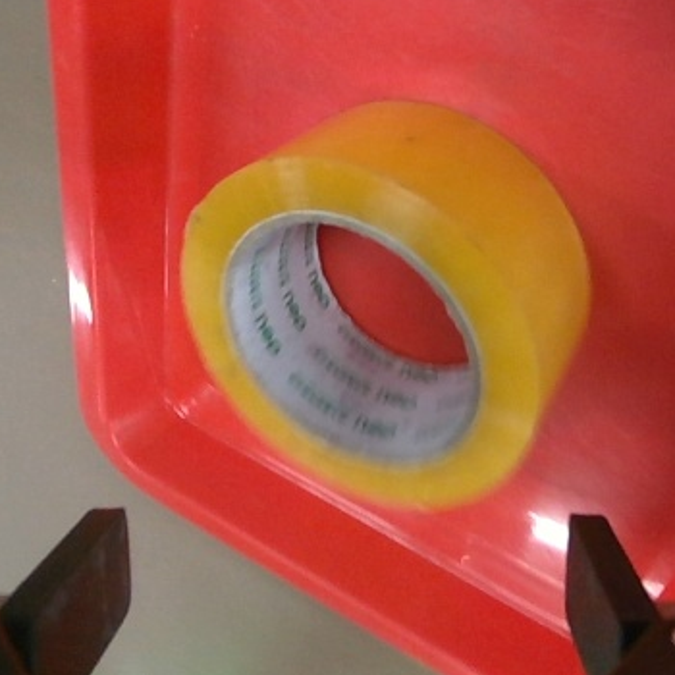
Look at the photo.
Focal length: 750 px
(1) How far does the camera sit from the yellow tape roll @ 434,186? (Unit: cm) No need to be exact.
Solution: It's 18 cm away.
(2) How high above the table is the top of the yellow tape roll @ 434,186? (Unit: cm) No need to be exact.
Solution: It reaches 5 cm.
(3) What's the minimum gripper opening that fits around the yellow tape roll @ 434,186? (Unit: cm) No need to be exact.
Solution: Somewhere near 10 cm.
